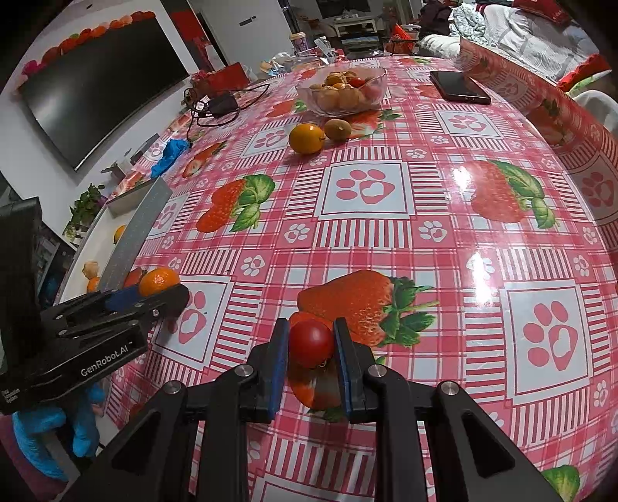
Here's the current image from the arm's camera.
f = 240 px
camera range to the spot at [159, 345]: 157 millimetres
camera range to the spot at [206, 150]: 345 millimetres
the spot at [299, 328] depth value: 110 millimetres
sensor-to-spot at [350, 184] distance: 185 millimetres
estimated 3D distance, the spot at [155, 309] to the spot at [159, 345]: 47 millimetres
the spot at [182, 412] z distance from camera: 54 millimetres
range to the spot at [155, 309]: 133 millimetres
